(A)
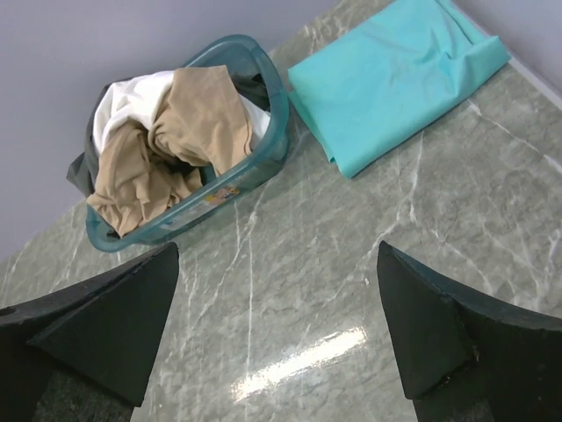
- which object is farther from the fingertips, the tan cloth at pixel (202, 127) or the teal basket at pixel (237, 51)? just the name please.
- The teal basket
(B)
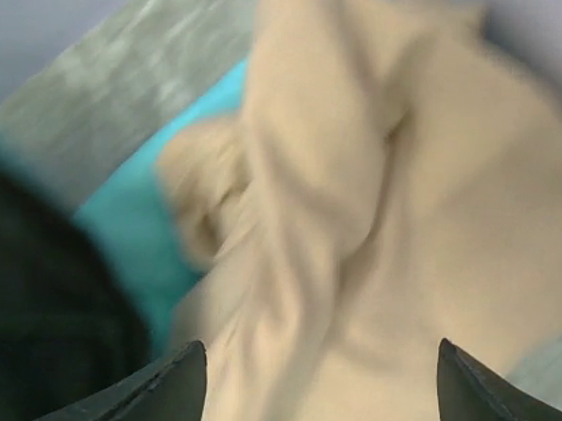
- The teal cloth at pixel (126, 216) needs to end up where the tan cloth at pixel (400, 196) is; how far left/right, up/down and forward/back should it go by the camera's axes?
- 151 mm right, 3 mm up, 50 mm back
